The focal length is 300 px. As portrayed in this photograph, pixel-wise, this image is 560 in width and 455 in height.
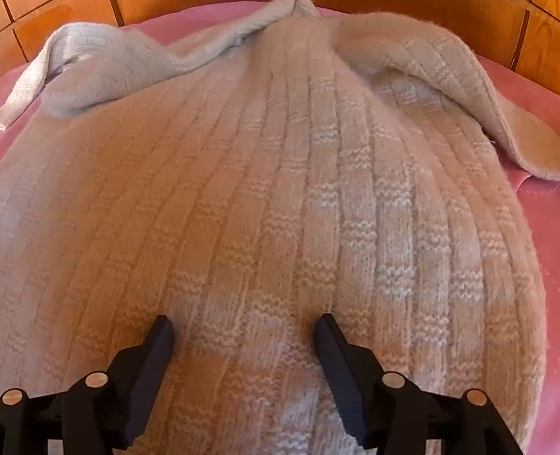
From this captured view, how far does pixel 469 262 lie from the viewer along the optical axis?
0.420 feet

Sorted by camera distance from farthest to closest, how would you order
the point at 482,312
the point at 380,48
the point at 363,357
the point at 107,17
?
the point at 107,17 → the point at 380,48 → the point at 482,312 → the point at 363,357

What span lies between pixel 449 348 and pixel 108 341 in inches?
5.95

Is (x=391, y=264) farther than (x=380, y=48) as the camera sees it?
No

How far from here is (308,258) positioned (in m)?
0.137

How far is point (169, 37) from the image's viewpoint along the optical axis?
0.383 m

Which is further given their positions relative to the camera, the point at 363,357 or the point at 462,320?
the point at 462,320

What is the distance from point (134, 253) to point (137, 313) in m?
0.031

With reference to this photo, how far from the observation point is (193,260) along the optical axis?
0.443 feet

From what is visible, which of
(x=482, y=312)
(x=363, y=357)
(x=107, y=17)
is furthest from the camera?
(x=107, y=17)

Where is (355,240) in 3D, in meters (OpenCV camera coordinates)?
(0.035, 0.005, 0.140)

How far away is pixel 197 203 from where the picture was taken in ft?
0.498

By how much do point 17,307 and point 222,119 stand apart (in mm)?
175

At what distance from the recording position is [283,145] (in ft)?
0.580

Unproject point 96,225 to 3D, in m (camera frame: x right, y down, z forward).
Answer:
(-0.101, -0.003, 0.148)

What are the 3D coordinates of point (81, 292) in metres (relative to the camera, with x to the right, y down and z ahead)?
(-0.097, 0.031, 0.125)

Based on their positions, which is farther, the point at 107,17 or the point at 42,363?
the point at 107,17

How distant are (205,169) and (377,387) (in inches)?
5.48

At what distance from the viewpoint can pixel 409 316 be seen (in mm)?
120

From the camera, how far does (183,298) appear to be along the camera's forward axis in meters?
0.126

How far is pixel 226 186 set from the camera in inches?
6.25

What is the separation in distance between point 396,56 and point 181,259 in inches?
9.25

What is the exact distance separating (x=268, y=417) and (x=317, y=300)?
0.053 metres
